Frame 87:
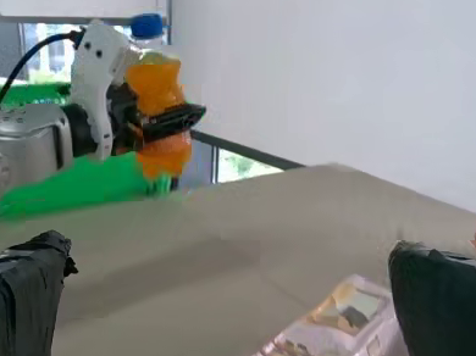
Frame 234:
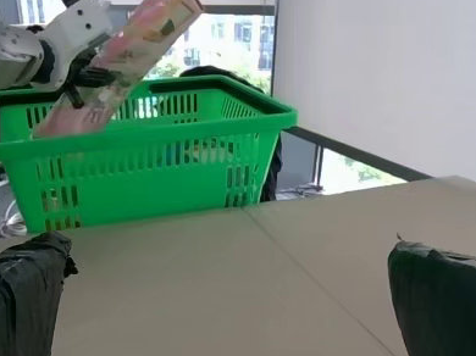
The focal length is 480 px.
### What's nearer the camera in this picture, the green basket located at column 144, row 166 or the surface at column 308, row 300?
the surface at column 308, row 300

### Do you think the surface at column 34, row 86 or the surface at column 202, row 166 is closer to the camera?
the surface at column 34, row 86

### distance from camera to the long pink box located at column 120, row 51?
roughly 21.7 inches

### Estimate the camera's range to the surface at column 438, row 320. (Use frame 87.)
roughly 3.3 inches

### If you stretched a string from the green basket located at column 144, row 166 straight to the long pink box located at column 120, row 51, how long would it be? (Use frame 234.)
roughly 5.3 inches

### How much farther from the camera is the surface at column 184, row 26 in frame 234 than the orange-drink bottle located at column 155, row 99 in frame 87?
6.4 inches

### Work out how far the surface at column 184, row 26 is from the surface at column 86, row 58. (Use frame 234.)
roughly 4.7 inches

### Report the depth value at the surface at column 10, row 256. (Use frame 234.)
roughly 3.1 inches

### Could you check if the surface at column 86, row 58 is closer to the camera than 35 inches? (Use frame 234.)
yes

